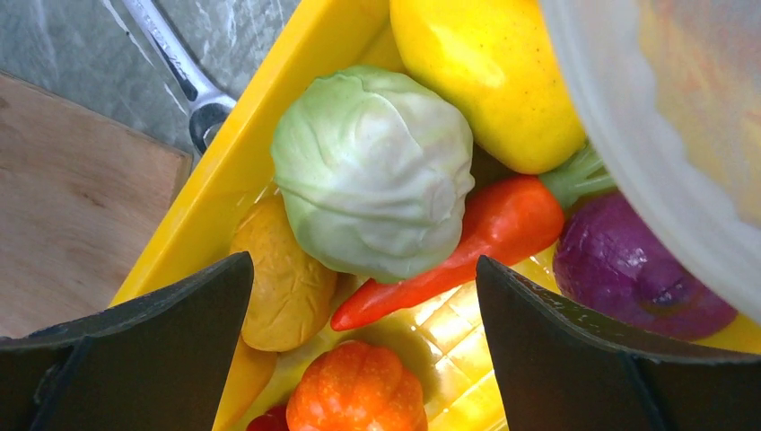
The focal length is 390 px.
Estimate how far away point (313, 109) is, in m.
0.155
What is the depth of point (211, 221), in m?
0.225
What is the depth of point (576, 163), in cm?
18.0
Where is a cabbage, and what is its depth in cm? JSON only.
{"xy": [371, 150], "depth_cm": 13.8}
